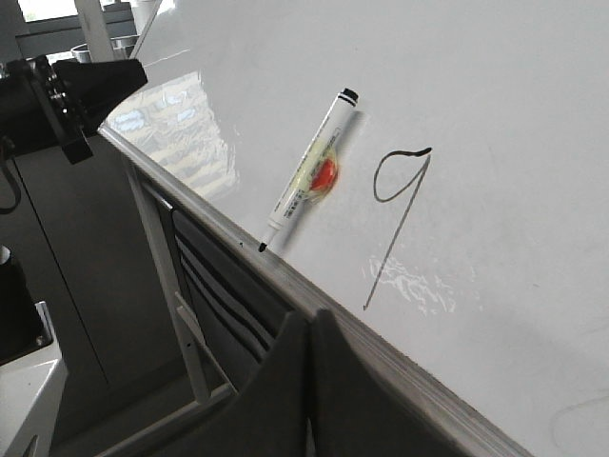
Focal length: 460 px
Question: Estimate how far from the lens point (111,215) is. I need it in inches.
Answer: 42.0

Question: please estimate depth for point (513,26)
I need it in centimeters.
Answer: 28.4

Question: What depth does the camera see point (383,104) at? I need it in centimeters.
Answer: 34.3

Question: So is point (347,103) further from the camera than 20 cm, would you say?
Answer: Yes.

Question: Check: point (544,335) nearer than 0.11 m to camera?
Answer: No.

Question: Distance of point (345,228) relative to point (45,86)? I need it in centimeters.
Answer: 26.0

